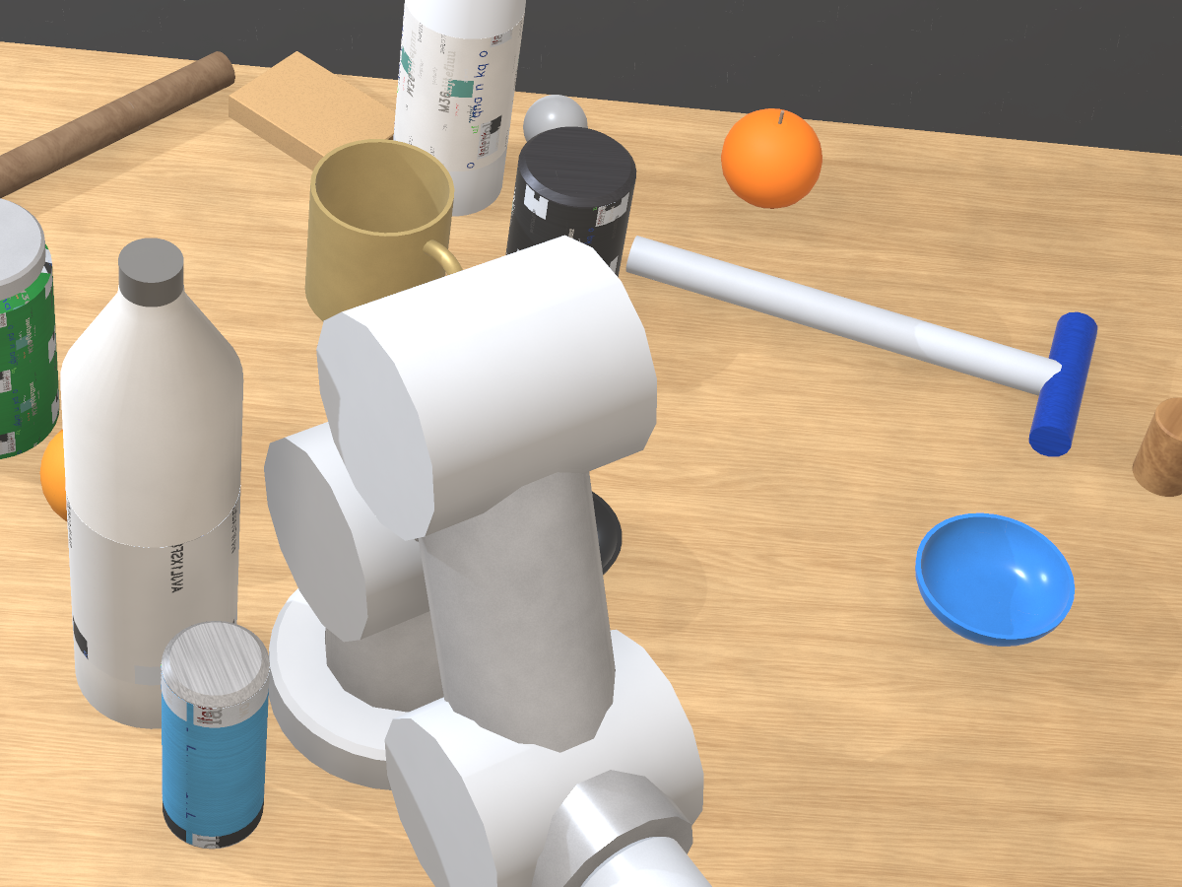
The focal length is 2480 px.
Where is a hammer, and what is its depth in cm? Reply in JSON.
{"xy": [897, 333], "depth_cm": 159.9}
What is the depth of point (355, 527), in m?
1.20
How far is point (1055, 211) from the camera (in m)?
1.73
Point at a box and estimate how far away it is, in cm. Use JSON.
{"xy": [308, 110], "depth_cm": 167.6}
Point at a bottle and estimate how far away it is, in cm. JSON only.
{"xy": [149, 481], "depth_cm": 119.9}
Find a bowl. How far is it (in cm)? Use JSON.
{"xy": [994, 579], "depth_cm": 149.1}
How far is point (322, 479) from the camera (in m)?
1.21
